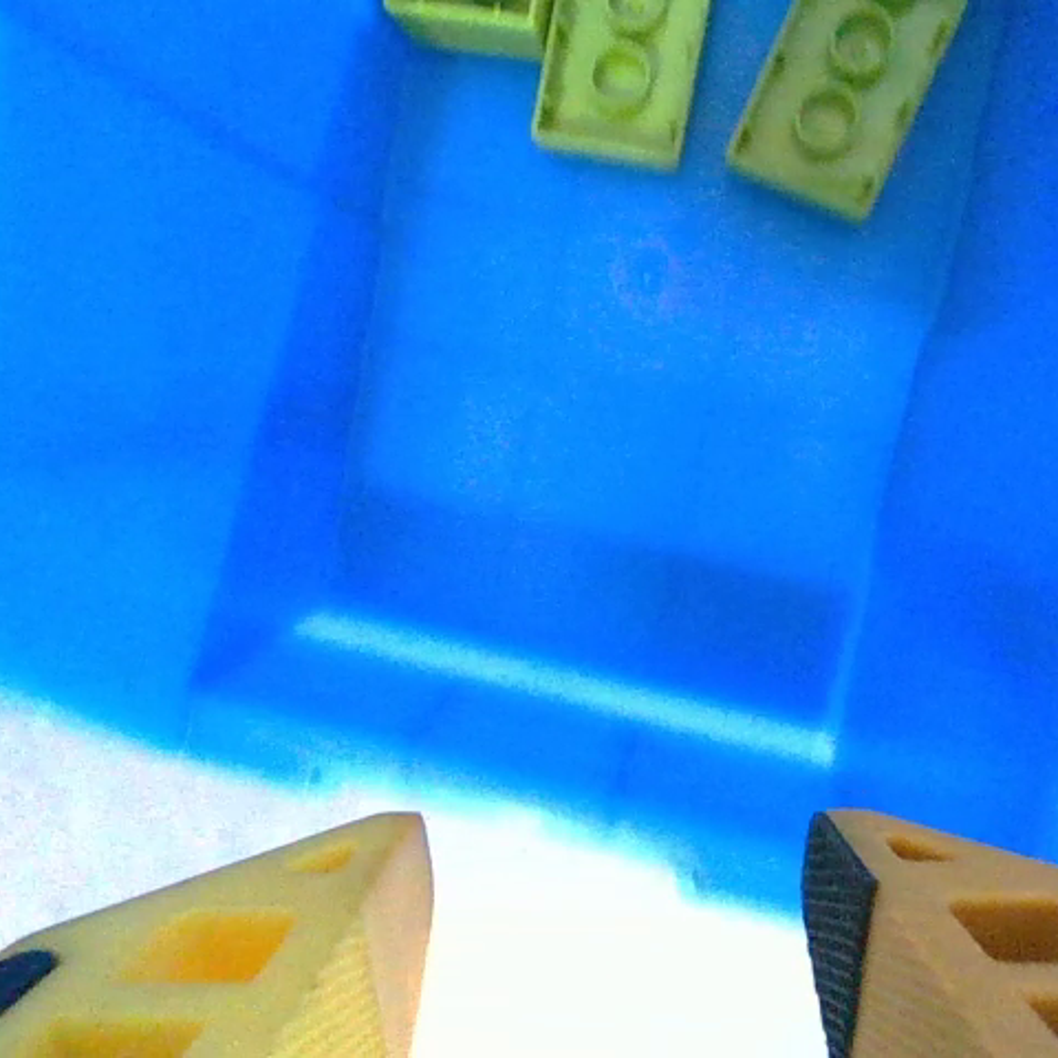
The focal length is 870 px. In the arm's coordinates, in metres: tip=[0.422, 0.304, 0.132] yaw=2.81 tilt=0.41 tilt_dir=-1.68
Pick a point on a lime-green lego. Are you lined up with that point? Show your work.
Lime-green lego: at (851, 65)
Spot straight below the gripper: (662, 648)
Error right in the image ~ 0.041 m
Error up in the image ~ 0.125 m
Image right, in the arm's axes = (cos(yaw), sin(yaw)) = (cos(2.81), sin(2.81)) = (-0.946, 0.326)
Image up, in the arm's axes = (-sin(yaw), cos(yaw)) = (-0.326, -0.946)
Move = error right * image right + error up * image up = 0.041 * (-0.946, 0.326) + 0.125 * (-0.326, -0.946) = (-0.080, -0.105) m
Target = tip + move = (0.422, 0.304) + (-0.080, -0.105) = (0.342, 0.199) m
Length of the move = sqrt((-0.080)**2 + (-0.105)**2) = 0.132 m
Lined up (within 0.02 m)? 0.132 >= 0.02, so no
